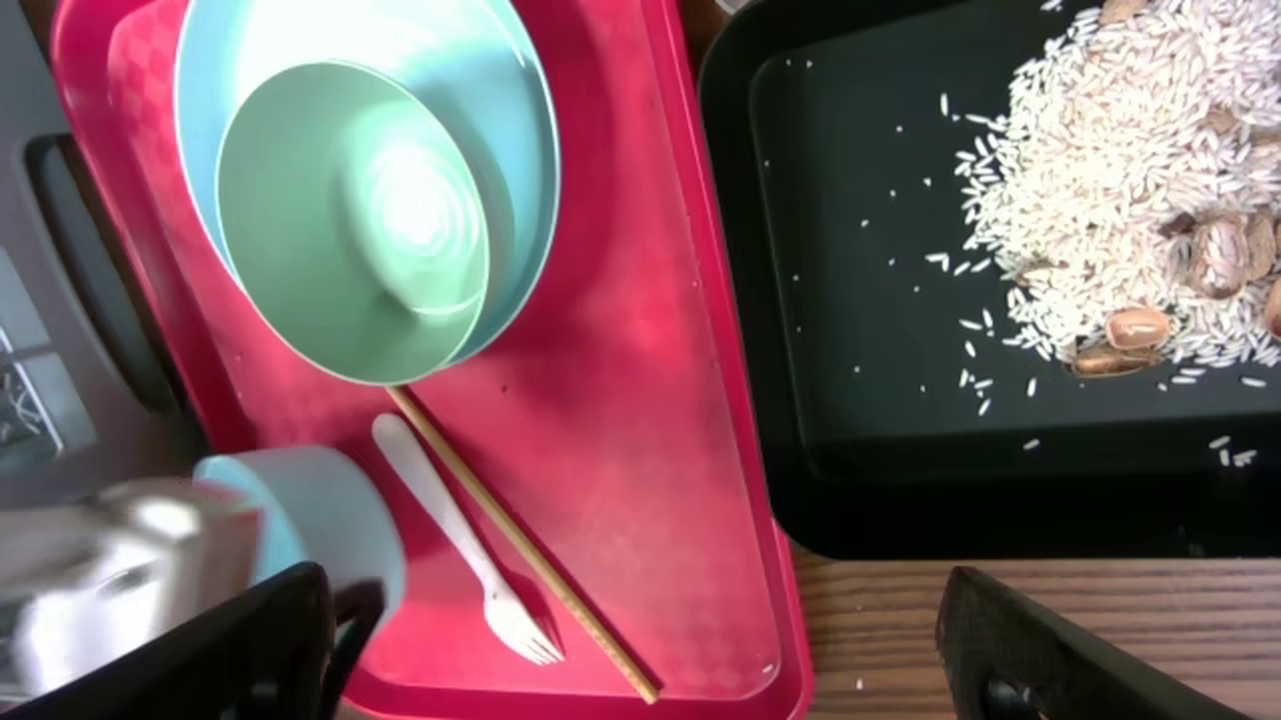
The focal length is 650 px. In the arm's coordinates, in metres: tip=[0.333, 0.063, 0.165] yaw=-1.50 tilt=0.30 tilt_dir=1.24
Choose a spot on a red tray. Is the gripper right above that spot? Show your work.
Red tray: pixel (593, 413)
Where the gripper would land: (748, 345)
Gap right in the image: about -0.071 m
Gap up in the image: about -0.049 m
Image right, in the arm's axes = (cos(yaw), sin(yaw)) = (cos(-1.50), sin(-1.50)) = (0.071, -0.997)
Image up, in the arm's axes = (-sin(yaw), cos(yaw)) = (0.997, 0.071)
Move = gap right * image right + gap up * image up = -0.071 * (0.071, -0.997) + (-0.049) * (0.997, 0.071) = (-0.054, 0.067) m
Target = tip + move = (0.333, 0.063) + (-0.054, 0.067) = (0.279, 0.130) m
Length of the move = sqrt((-0.054)^2 + 0.067^2) = 0.086 m
Lined up (within 0.02 m)? 0.086 >= 0.02, so no
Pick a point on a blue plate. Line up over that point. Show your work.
Blue plate: pixel (451, 47)
Where the gripper would land: (748, 345)
Gap right in the image: about -0.123 m
Gap up in the image: about 0.101 m
Image right, in the arm's axes = (cos(yaw), sin(yaw)) = (cos(-1.50), sin(-1.50)) = (0.071, -0.997)
Image up, in the arm's axes = (-sin(yaw), cos(yaw)) = (0.997, 0.071)
Move = gap right * image right + gap up * image up = -0.123 * (0.071, -0.997) + 0.101 * (0.997, 0.071) = (0.092, 0.130) m
Target = tip + move = (0.333, 0.063) + (0.092, 0.130) = (0.425, 0.193) m
Length of the move = sqrt(0.092^2 + 0.130^2) = 0.159 m
Lined up already (within 0.02 m)? 0.159 >= 0.02, so no
